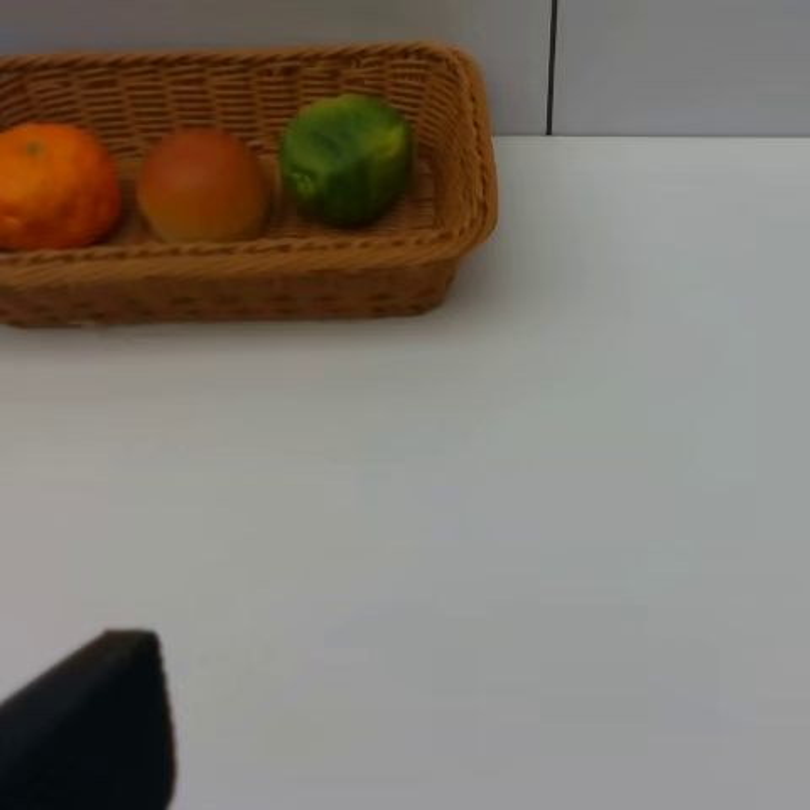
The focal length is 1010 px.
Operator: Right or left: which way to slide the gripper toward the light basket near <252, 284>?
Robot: Left
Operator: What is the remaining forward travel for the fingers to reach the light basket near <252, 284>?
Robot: Roughly 15.0 in
